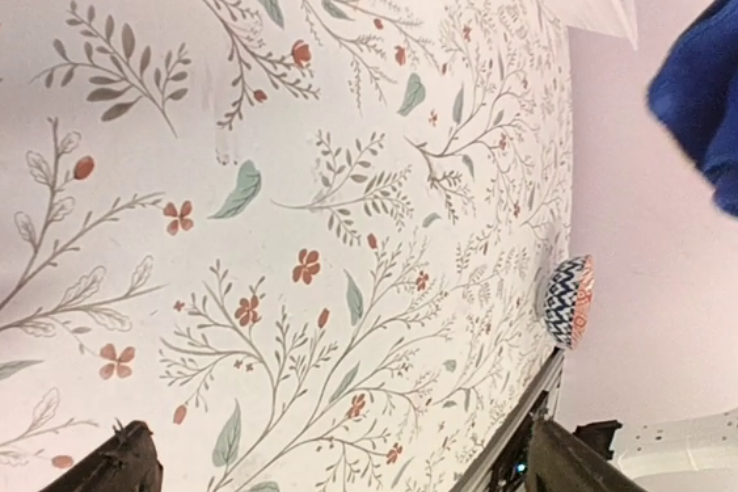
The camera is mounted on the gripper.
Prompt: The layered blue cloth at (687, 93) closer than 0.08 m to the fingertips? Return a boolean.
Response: False

